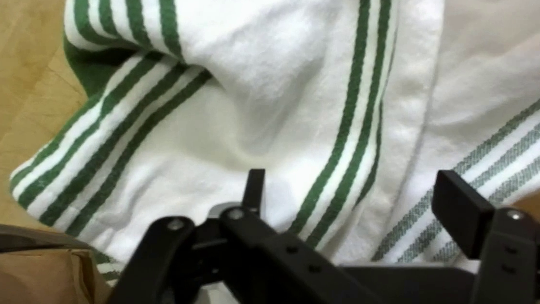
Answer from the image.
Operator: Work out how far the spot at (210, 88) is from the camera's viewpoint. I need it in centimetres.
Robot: 18.6
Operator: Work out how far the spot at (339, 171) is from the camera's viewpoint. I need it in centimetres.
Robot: 18.0
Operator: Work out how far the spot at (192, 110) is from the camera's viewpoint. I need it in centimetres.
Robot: 18.7
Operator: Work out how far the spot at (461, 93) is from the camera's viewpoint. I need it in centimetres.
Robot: 17.7
